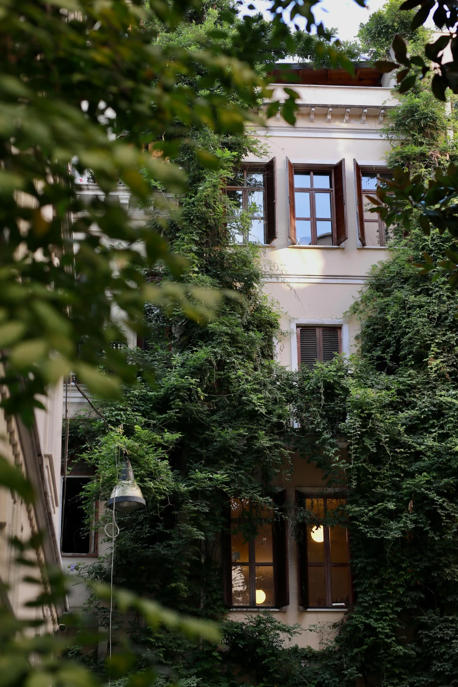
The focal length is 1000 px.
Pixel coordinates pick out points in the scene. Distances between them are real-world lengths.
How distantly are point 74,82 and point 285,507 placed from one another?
18.1 metres

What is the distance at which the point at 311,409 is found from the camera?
64.9 ft

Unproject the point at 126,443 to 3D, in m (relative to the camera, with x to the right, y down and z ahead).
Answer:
(-1.80, 1.74, 17.47)

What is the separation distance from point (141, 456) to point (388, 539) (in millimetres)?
5093

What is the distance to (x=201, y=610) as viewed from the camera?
18748 mm

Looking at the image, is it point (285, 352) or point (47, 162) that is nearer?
point (47, 162)

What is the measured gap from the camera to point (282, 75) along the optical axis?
3.65 m

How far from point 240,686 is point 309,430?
5028 millimetres

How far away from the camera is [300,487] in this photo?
20.8 meters

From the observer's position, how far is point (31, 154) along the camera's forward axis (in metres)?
2.50

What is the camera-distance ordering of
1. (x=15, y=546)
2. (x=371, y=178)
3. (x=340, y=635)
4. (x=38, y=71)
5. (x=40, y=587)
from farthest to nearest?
1. (x=371, y=178)
2. (x=340, y=635)
3. (x=40, y=587)
4. (x=38, y=71)
5. (x=15, y=546)

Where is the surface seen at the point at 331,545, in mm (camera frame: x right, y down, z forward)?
(2091, 4118, 20414)

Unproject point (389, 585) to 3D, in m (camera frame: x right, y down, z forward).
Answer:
(3.05, 4.61, 19.07)

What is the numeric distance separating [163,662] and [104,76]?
16.0 m

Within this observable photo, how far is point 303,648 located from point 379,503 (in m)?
3.14

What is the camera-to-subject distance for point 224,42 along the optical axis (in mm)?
3863

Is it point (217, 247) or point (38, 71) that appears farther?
point (217, 247)

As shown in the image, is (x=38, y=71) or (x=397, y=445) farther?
(x=397, y=445)

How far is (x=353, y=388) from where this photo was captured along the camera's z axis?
19.8m

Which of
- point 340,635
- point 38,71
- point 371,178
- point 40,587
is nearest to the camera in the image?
point 38,71

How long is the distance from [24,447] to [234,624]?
13224mm

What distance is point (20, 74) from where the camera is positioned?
2.50 metres

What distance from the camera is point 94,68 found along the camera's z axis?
8.88 ft
